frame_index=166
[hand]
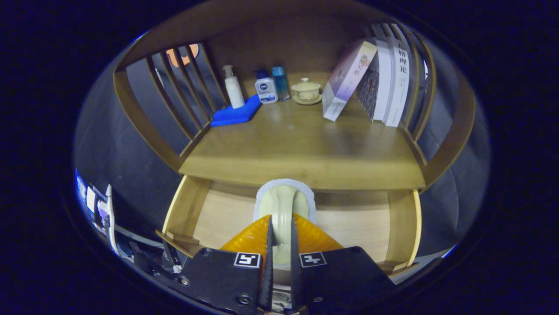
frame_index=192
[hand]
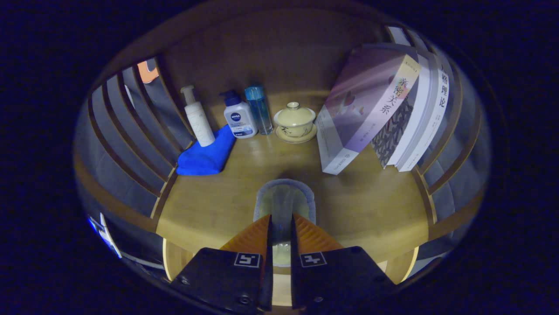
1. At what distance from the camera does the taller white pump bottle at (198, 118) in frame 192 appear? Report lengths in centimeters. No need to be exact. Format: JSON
{"result_cm": 28}
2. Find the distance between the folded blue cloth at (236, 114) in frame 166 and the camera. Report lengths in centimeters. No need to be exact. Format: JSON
{"result_cm": 37}
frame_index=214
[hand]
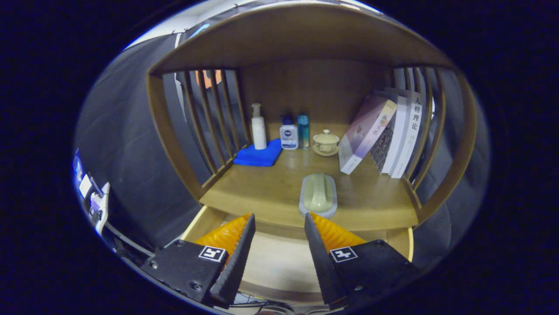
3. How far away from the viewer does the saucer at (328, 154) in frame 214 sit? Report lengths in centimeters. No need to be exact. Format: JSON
{"result_cm": 43}
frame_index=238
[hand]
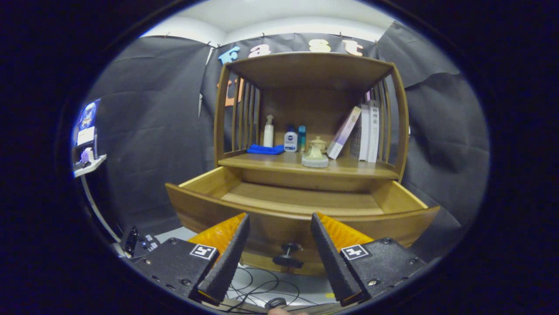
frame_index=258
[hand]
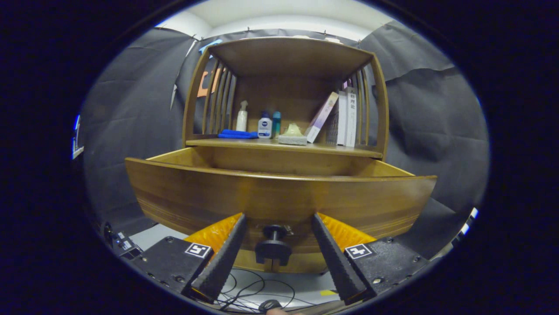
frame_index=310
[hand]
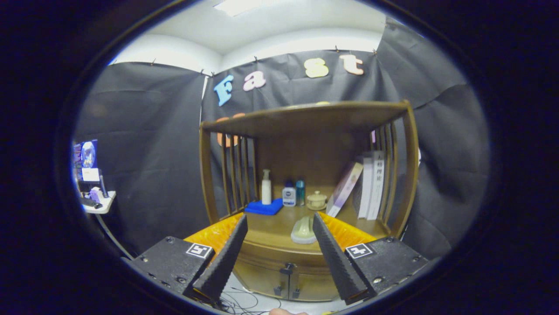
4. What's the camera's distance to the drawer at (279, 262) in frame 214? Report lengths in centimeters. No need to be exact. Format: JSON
{"result_cm": 25}
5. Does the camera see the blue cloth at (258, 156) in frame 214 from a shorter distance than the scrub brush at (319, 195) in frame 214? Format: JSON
{"result": false}
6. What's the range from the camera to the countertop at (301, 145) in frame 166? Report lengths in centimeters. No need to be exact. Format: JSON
{"result_cm": 27}
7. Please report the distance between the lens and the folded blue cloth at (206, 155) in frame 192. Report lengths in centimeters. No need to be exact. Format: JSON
{"result_cm": 28}
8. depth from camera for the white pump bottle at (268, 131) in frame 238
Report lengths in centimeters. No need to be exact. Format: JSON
{"result_cm": 66}
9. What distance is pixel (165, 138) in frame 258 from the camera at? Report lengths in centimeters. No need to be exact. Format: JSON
{"result_cm": 85}
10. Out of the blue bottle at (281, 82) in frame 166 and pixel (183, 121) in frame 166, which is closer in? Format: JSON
{"result": "pixel (183, 121) in frame 166"}
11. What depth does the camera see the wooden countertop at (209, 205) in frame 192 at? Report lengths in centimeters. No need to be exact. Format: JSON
{"result_cm": 21}
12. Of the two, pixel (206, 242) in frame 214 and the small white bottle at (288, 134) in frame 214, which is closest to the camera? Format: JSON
{"result": "pixel (206, 242) in frame 214"}
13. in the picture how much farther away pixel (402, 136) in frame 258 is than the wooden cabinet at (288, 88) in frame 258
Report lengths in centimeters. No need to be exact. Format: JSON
{"result_cm": 11}
